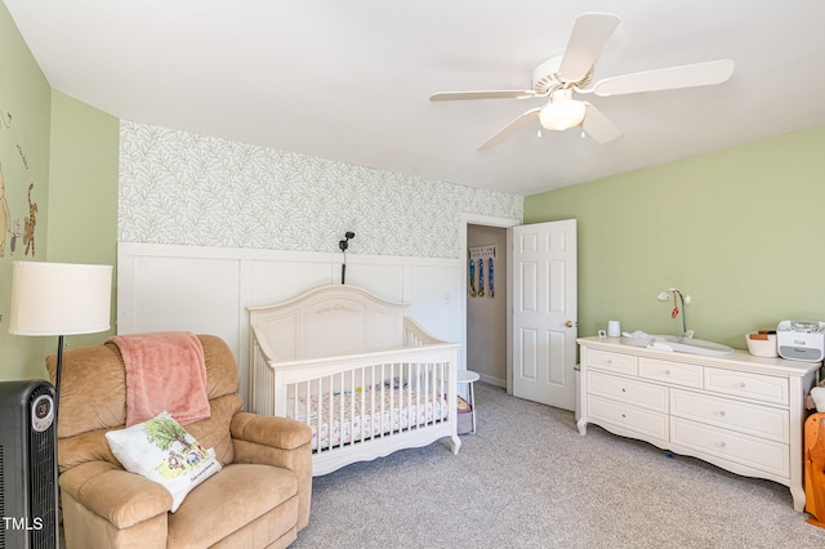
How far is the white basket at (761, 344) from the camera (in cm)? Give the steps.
Edges: (746, 344), (777, 344)
True size: about 20.7 cm
Apparent size = 777 - 746 = 31 px
Focal length: about 400 px
Distance = focal length * true size / apparent size = 400 * 20.7 / 31 = 267.1 cm
